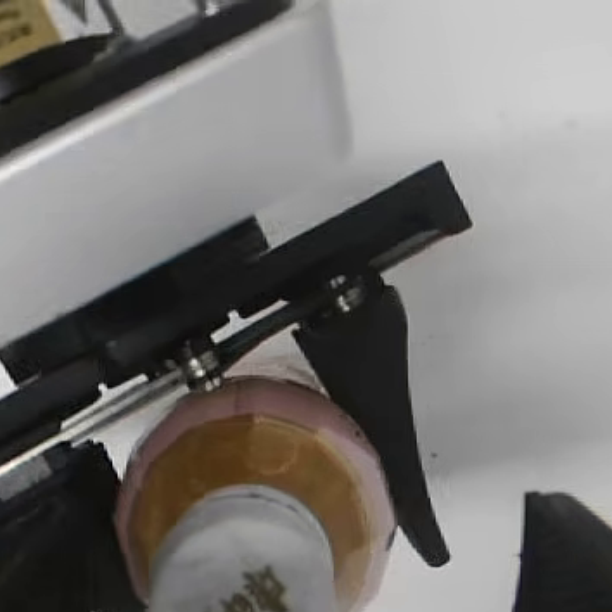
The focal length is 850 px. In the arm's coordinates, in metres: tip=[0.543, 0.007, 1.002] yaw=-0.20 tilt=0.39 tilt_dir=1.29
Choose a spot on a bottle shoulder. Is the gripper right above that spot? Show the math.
Bottle shoulder: pixel (261, 459)
Where the gripper would land: (305, 537)
Error right in the image ≈ -0.007 m
Error up in the image ≈ 0.008 m
Image right, in the arm's axes = (cos(yaw), sin(yaw)) = (cos(-0.20), sin(-0.20)) = (0.980, -0.199)
Image up, in the arm's axes = (-sin(yaw), cos(yaw)) = (0.199, 0.980)
Move = error right × image right + error up × image up = -0.007 × (0.980, -0.199) + 0.008 × (0.199, 0.980) = (-0.005, 0.009) m
Goal = tip + move = (0.543, 0.007) + (-0.005, 0.009) = (0.538, 0.016) m
Length of the move = √((-0.005)² + 0.009²) = 0.010 m
Lined up (within 0.02 m)? 0.010 < 0.02, so yes
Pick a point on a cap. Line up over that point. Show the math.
Cap: pixel (241, 607)
Where the gripper would land: (305, 537)
Error right in the image ≈ -0.010 m
Error up in the image ≈ -0.011 m
Image right, in the arm's axes = (cos(yaw), sin(yaw)) = (cos(-0.20), sin(-0.20)) = (0.980, -0.199)
Image up, in the arm's axes = (-sin(yaw), cos(yaw)) = (0.199, 0.980)
Move = error right × image right + error up × image up = -0.010 × (0.980, -0.199) + (-0.011) × (0.199, 0.980) = (-0.012, -0.009) m
Goal = tip + move = (0.543, 0.007) + (-0.012, -0.009) = (0.531, -0.002) m
Length of the move = √((-0.012)² + (-0.009)²) = 0.015 m
Lined up before the move (within 0.02 m)? 0.015 < 0.02, so yes
